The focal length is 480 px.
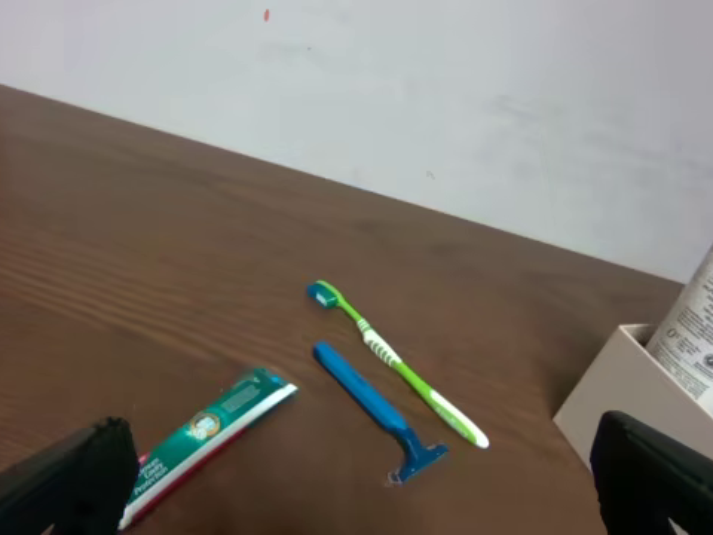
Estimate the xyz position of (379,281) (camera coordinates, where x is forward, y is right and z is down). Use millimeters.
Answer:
(452, 21, 13)

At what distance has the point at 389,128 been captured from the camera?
57.4cm

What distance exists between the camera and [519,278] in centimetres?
52.5

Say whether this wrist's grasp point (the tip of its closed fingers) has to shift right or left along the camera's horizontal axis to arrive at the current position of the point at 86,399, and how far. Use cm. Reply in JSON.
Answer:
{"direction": "left", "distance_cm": 15.3}

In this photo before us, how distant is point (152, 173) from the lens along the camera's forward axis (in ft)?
1.700

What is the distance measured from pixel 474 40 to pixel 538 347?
1.067 feet

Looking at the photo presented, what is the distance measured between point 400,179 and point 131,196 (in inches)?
12.17

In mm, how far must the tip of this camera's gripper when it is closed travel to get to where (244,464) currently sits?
195

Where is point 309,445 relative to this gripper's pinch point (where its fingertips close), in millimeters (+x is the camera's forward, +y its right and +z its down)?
(190, -26, 71)

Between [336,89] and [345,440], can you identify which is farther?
[336,89]

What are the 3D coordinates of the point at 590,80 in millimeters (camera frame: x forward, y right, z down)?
(515, 250, -200)

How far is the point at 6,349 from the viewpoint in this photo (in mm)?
288

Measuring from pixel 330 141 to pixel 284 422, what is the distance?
1.280 ft

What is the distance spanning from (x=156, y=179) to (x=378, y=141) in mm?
257

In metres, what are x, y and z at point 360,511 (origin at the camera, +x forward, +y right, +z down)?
(0.258, 0.002, 0.132)

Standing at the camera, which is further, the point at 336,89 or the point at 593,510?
the point at 336,89

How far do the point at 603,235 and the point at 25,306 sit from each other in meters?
0.606

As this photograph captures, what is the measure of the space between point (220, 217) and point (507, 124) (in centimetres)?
33.6

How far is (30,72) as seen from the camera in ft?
1.980

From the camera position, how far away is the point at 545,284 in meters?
0.527

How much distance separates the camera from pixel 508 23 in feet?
1.640

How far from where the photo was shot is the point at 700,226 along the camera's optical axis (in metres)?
0.580

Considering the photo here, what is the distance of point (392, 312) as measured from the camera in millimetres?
416

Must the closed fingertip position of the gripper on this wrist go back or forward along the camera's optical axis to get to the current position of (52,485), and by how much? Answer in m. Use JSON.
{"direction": "back", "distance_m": 0.025}

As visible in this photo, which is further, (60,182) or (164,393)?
(60,182)

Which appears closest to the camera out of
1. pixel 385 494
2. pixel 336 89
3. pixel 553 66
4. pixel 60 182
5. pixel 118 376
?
pixel 385 494

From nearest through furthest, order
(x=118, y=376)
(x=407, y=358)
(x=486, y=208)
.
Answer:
(x=118, y=376) < (x=407, y=358) < (x=486, y=208)
